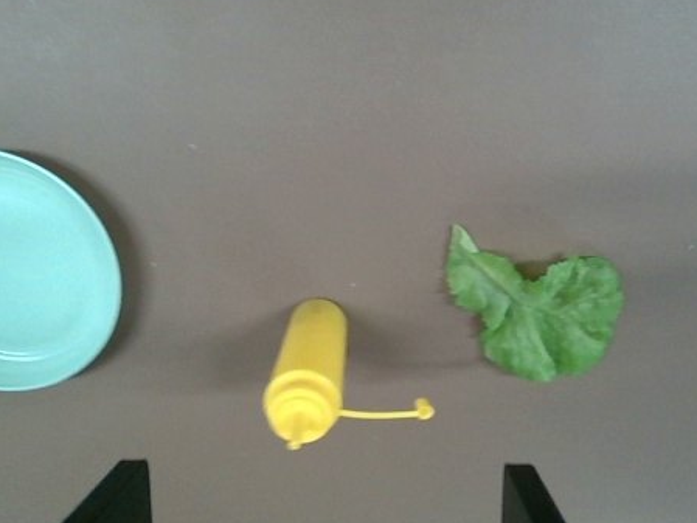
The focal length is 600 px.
The spot at x=11, y=340 has a depth from the camera of 509mm.
The spot at x=537, y=219 has a depth from the camera of 480mm.
The spot at x=531, y=379 has a depth from the camera of 495mm.
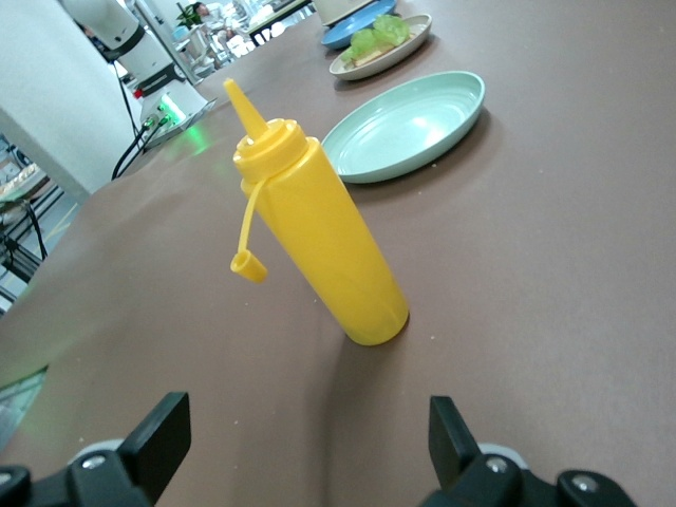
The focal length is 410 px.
The spot at x=616, y=48 has a depth from the camera of 399mm.
The spot at x=75, y=174 has a depth from the camera of 1105mm.
The spot at x=461, y=313 has a depth from the camera of 257mm.
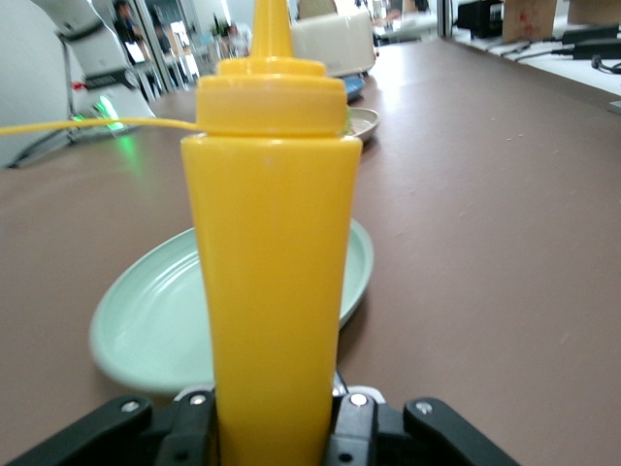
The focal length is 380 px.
The spot at x=32, y=69 has a depth from the camera of 1142mm.
The spot at x=513, y=103 has a depth from the camera of 580mm.
The spot at x=487, y=34 has a depth from the camera of 1274mm.
